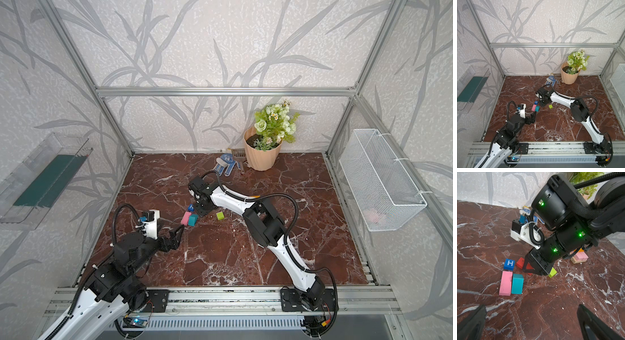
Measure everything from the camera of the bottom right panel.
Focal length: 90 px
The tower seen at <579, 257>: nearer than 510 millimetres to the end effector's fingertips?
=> yes
